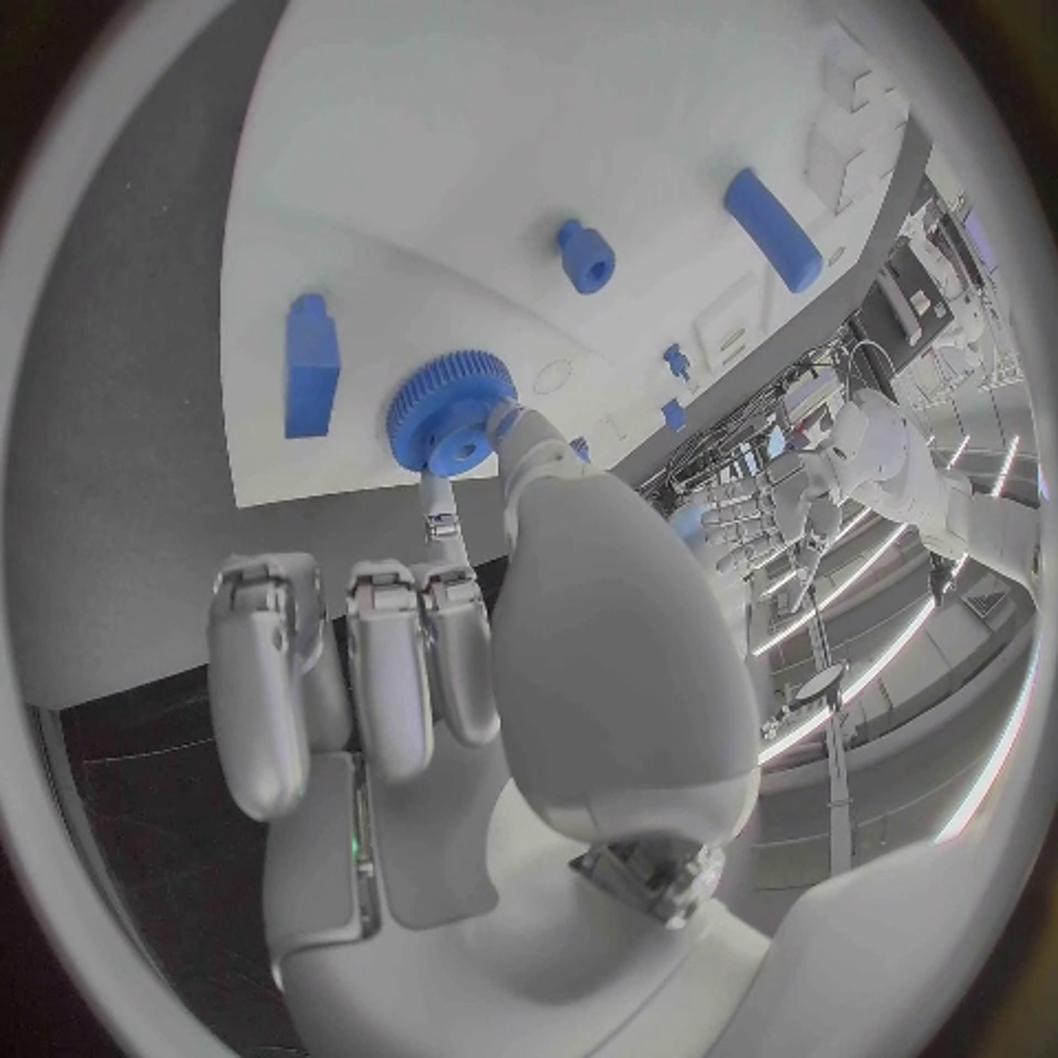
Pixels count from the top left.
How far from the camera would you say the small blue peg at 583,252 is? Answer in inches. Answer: 2.5 in.
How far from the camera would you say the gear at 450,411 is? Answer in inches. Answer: 4.4 in.
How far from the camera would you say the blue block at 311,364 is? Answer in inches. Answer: 2.0 in.
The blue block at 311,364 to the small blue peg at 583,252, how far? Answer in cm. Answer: 6.8 cm.
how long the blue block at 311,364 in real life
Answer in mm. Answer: 32 mm.
